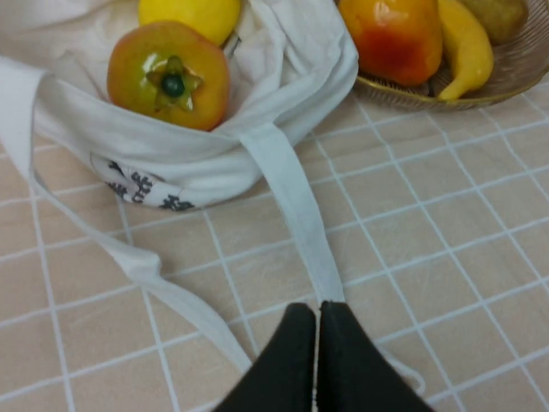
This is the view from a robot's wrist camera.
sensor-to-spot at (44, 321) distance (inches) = 11.4
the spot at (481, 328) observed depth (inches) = 12.1
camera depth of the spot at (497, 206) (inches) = 14.1
